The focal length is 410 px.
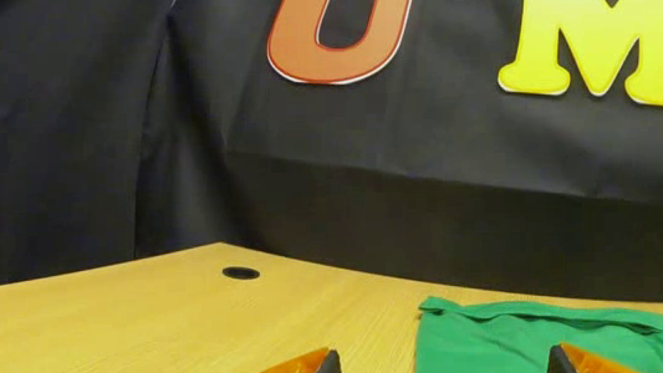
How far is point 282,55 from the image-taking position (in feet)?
2.402

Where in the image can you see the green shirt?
(509, 356)

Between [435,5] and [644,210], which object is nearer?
[644,210]

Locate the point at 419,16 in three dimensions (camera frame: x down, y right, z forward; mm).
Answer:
(-347, 141, 644)

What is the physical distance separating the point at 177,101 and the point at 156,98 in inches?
2.21

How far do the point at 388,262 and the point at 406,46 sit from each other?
0.421 meters

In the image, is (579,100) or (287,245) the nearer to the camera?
(579,100)

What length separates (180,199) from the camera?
813mm

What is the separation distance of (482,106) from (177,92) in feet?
2.109

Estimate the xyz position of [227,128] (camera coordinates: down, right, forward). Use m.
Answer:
(-0.127, -0.212, 0.771)

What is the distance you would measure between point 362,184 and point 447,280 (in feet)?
0.736

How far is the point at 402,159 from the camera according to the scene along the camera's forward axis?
2.047 ft

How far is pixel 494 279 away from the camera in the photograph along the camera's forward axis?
0.568 m

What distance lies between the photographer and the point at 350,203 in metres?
0.666

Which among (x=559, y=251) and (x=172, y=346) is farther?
(x=559, y=251)

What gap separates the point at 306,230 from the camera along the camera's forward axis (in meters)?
0.701

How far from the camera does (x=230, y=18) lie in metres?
0.767

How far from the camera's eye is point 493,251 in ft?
1.868

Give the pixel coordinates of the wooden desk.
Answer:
(85, 345)
